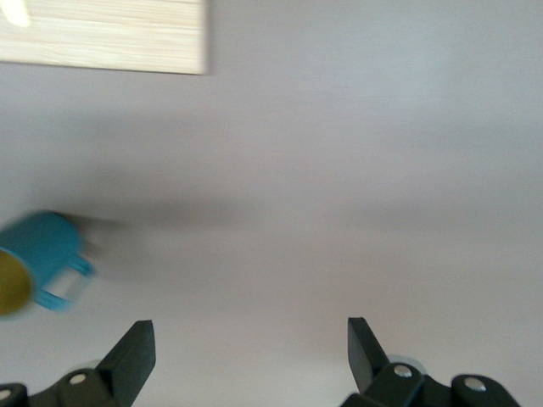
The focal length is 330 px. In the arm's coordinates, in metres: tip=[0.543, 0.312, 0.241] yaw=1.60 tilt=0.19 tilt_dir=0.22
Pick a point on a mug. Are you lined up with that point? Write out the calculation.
Mug: at (39, 258)
Going straight down, the gripper lands at: (254, 195)
Error right in the image ~ -0.207 m
Error up in the image ~ -0.034 m
Image right, in the arm's axes = (cos(yaw), sin(yaw)) = (cos(1.60), sin(1.60)) = (-0.029, 1.000)
Image up, in the arm's axes = (-sin(yaw), cos(yaw)) = (-1.000, -0.029)
Move = error right * image right + error up * image up = -0.207 * (-0.029, 1.000) + (-0.034) * (-1.000, -0.029) = (0.040, -0.206) m
New position = tip + move = (0.543, 0.312) + (0.040, -0.206) = (0.583, 0.106) m
Distance to move = sqrt(0.040**2 + (-0.206)**2) = 0.210 m
Lined up (within 0.02 m)? 0.210 >= 0.02, so no
